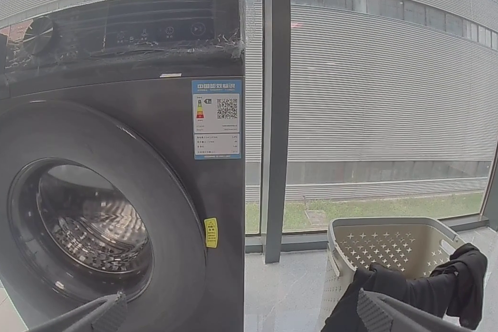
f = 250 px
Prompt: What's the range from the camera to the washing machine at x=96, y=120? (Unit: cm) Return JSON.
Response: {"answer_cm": 29}

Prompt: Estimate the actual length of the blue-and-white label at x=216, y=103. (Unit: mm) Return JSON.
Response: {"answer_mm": 106}

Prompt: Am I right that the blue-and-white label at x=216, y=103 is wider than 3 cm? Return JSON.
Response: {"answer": true}

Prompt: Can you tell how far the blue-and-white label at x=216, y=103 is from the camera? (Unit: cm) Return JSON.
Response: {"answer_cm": 32}

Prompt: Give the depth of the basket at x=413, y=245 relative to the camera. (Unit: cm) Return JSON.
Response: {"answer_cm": 67}

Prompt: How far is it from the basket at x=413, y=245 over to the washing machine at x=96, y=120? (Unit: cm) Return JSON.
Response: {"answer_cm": 89}

